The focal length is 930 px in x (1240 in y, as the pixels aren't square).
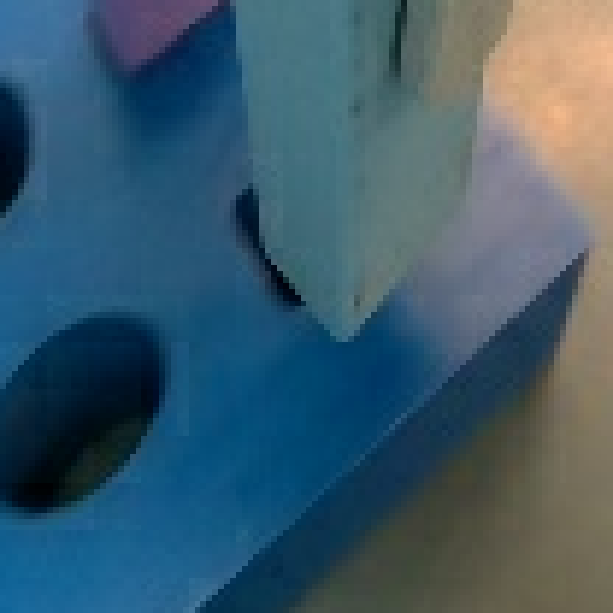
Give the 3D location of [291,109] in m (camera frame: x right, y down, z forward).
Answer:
(-0.002, -0.025, 0.156)

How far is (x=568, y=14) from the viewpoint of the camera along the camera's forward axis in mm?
310

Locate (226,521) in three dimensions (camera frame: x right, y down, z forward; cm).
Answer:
(-1.7, 3.4, 20.5)

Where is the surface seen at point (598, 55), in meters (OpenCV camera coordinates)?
(0.098, -0.063, 0.304)

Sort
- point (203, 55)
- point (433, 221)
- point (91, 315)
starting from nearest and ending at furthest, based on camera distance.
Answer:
point (433, 221) → point (91, 315) → point (203, 55)

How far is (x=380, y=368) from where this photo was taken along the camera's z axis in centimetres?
21.6

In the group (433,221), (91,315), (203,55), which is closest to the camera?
(433,221)

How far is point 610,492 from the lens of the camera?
0.254 metres

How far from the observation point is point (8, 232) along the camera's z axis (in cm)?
23.2

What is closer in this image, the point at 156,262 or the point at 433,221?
the point at 433,221

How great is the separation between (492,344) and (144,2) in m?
0.109

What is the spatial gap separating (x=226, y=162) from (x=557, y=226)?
0.274 ft

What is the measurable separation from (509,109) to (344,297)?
0.134 meters

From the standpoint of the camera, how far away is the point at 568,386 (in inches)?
10.44

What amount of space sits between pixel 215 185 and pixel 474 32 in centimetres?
10.6

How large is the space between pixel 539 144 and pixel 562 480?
8.3 centimetres

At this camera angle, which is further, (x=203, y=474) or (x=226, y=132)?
(x=226, y=132)

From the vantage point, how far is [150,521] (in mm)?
206

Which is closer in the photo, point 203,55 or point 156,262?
point 156,262

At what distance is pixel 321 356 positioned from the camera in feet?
0.713

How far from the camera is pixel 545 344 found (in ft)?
0.826

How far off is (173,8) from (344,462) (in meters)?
0.102

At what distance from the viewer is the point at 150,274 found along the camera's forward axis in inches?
8.93
